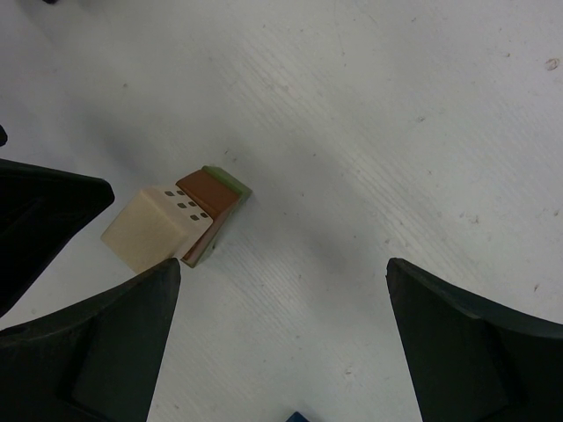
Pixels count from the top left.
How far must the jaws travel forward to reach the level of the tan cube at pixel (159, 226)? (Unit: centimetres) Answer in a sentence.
Only counting the approach direction, the tan cube at pixel (159, 226) is forward of the fingertip plane by 0.8 centimetres.

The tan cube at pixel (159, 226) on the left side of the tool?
Yep

